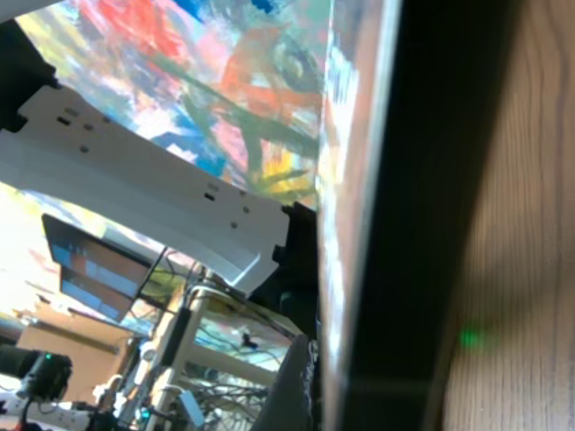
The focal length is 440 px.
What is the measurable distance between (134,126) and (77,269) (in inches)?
34.57

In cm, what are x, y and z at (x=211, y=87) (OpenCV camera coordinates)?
(-18.0, -30.4, 106.3)

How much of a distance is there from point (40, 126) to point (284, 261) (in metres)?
0.188

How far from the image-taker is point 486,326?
1.109 feet

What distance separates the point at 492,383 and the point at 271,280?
178 mm

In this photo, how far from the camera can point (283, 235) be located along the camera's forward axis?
354mm

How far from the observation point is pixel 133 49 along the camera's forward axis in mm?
1031

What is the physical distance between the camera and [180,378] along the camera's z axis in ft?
5.133

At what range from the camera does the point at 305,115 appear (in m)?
1.047

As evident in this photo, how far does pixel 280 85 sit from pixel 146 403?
3.473 feet

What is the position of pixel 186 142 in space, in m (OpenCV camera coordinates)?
(-0.286, -0.209, 1.285)

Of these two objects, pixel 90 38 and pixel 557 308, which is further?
pixel 90 38

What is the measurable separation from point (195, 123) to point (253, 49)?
1.105ft

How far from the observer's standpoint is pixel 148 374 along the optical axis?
145.1 cm

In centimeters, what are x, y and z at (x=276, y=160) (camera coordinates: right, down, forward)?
(-2.8, -15.3, 123.0)

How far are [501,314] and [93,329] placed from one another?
3.593 m

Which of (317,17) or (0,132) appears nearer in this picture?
(0,132)

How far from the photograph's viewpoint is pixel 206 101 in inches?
43.76

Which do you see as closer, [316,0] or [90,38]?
[316,0]

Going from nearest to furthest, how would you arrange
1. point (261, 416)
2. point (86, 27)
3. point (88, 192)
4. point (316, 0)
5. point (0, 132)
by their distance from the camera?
point (261, 416) < point (0, 132) < point (88, 192) < point (316, 0) < point (86, 27)

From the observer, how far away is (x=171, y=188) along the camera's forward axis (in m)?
0.318

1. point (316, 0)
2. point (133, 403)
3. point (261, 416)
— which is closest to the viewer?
point (261, 416)

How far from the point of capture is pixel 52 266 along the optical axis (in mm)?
2537
